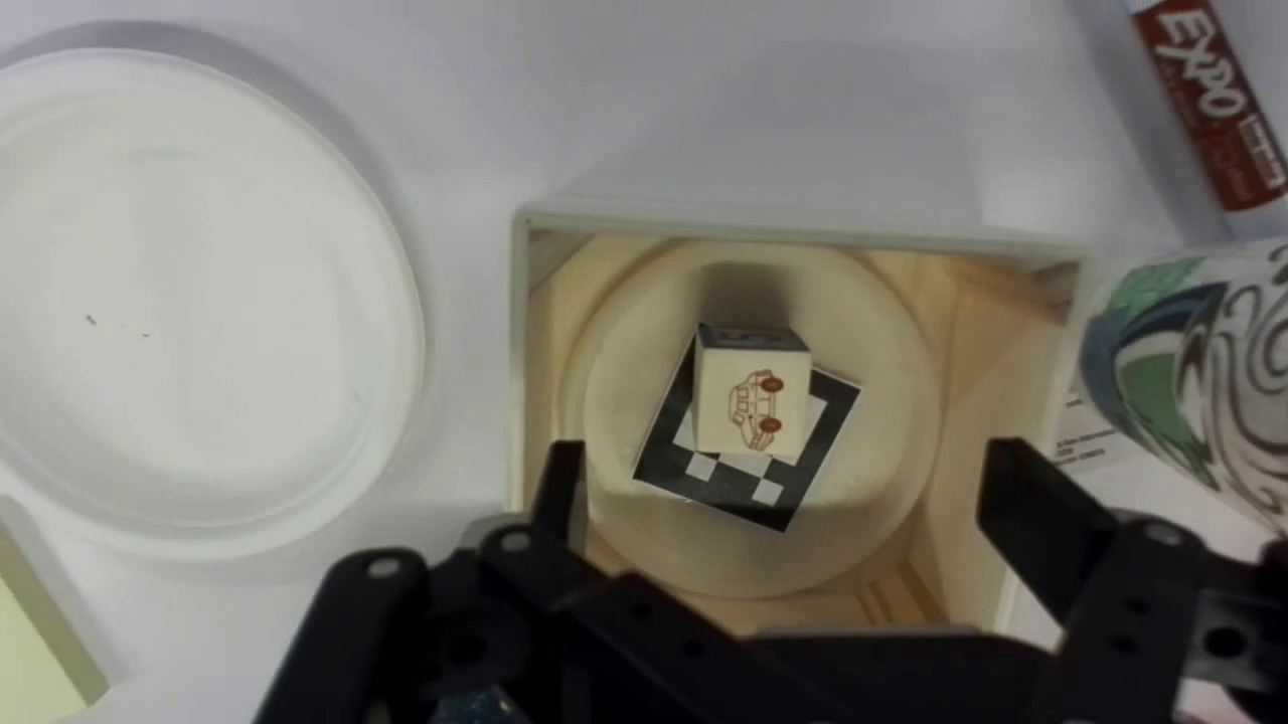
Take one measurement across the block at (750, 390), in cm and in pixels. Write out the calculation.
Actual size ≈ 3.1 cm
Endpoints: (693, 388), (809, 394)
Size in pixels = √((809 - 693)² + (394 - 388)²) = 116 px
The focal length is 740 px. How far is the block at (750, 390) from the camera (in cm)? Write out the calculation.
Depth = focal length · actual size / size in pixels = 740 · 3.1 / 116 = 19.8 cm
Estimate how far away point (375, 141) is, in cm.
21.5
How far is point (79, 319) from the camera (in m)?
0.23
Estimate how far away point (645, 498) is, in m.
0.24
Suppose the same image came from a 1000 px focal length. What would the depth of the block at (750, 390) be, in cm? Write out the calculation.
Depth = focal length · actual size / size in pixels = 1000 · 3.1 / 116 = 26.7 cm
